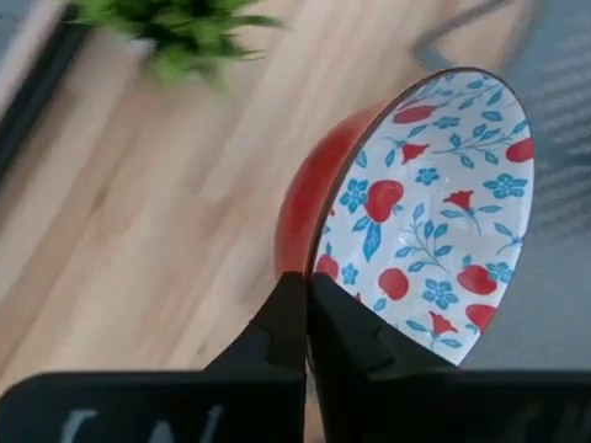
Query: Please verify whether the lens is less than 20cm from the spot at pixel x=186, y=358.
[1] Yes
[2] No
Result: [2]
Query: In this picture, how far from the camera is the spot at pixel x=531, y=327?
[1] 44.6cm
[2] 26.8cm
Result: [2]
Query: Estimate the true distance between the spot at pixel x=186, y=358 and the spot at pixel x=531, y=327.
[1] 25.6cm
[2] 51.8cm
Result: [1]
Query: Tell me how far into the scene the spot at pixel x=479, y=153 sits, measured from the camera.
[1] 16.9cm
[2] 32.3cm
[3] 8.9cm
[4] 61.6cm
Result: [1]
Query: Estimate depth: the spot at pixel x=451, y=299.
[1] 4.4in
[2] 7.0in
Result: [2]
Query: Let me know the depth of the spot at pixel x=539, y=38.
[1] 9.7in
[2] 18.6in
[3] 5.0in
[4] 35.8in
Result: [1]
